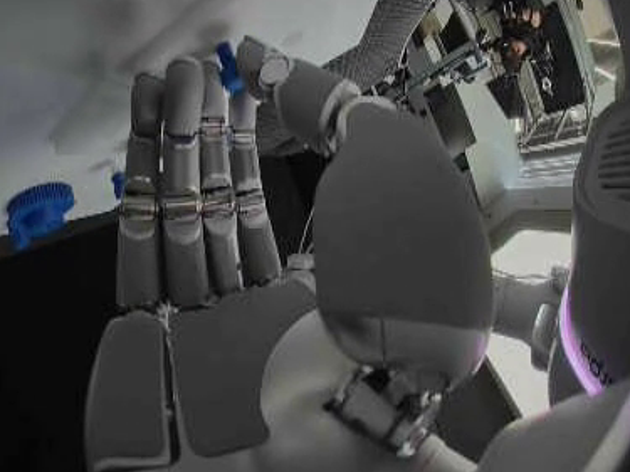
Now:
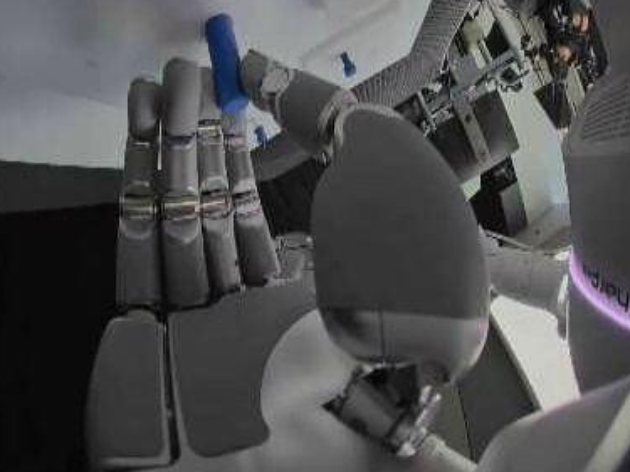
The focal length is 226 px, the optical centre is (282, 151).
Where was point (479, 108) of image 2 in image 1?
[434, 101]
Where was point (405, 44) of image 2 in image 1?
[356, 34]
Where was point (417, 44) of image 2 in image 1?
[372, 30]
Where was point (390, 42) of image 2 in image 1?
[328, 25]
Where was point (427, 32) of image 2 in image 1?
[387, 14]
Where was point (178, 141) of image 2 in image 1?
moved
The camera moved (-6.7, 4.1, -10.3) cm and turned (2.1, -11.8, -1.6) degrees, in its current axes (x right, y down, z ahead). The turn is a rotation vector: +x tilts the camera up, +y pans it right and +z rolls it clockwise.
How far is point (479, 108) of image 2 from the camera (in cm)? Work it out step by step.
In image 1: (434, 101)
Lens distortion: too large to triangulate
Depth by eye ~ 101.2 cm
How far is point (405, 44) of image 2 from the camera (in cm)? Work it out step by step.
In image 1: (356, 34)
Lens distortion: too large to triangulate
Depth by eye ~ 28.2 cm
